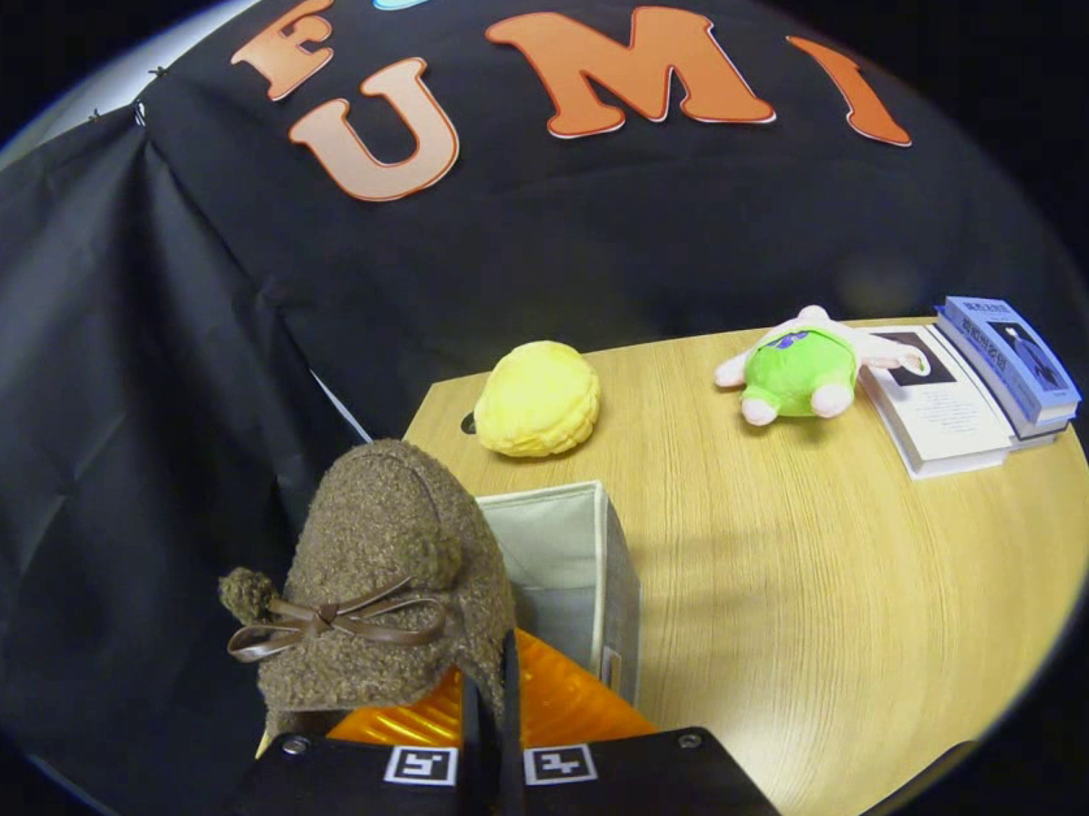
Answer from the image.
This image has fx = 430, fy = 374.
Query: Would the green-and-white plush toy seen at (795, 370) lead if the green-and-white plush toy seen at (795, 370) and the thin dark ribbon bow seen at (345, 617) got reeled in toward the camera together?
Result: No
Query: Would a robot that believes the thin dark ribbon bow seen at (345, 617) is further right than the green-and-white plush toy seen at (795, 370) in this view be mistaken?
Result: Yes
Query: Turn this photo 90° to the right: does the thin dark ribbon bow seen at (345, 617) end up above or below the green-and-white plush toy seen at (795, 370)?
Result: Above
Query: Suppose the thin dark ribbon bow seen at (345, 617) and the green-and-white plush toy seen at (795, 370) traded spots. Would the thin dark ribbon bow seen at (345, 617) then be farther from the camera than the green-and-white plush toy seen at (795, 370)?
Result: Yes
